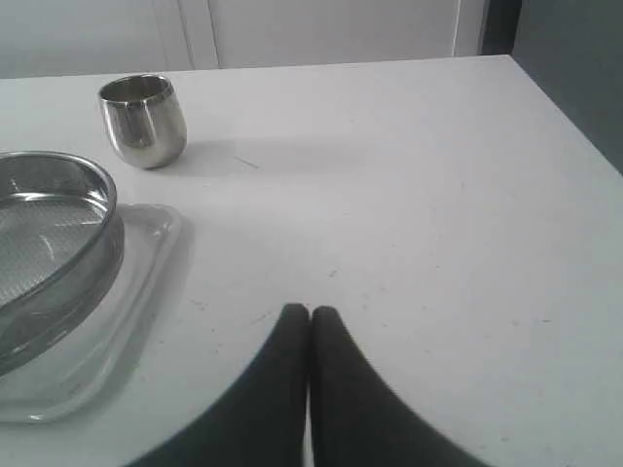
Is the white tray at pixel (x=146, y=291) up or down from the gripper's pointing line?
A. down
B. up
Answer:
A. down
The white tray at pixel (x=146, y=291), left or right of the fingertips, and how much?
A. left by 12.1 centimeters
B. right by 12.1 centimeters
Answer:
A. left by 12.1 centimeters
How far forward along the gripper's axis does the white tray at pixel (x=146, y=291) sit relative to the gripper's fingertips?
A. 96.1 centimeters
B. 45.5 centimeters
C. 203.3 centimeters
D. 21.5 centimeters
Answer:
D. 21.5 centimeters
